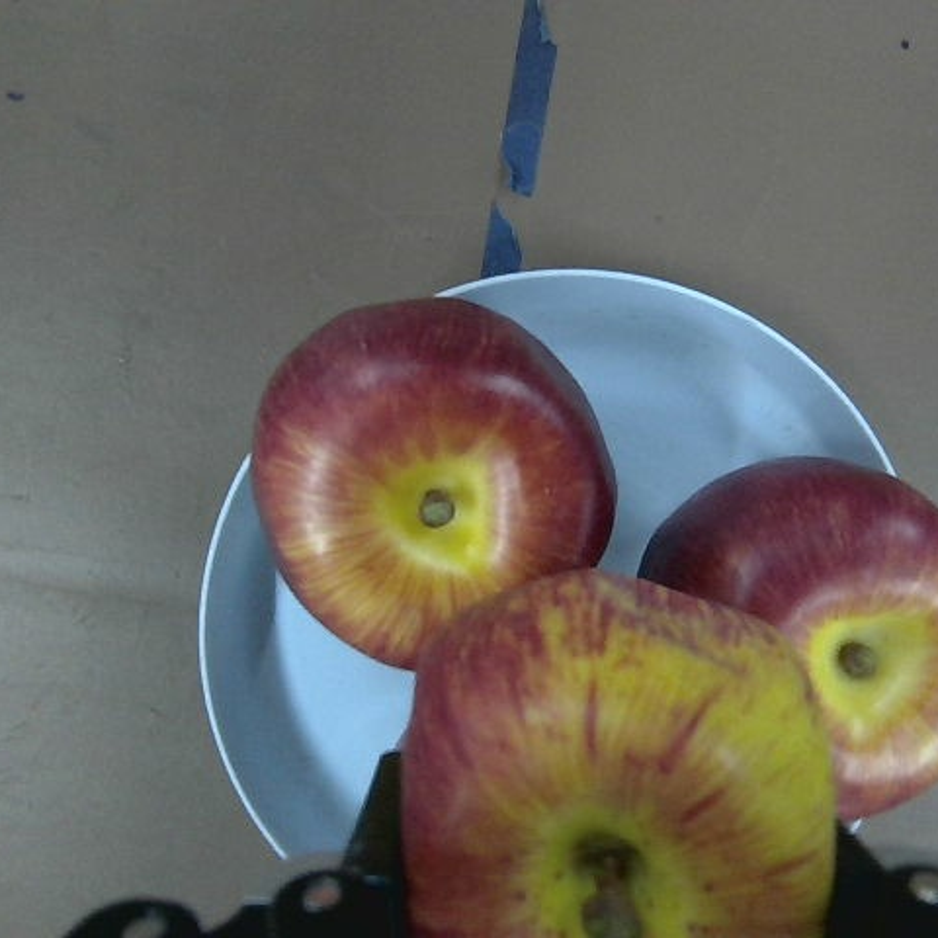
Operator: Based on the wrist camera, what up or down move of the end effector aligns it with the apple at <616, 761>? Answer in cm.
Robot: 2.5 up
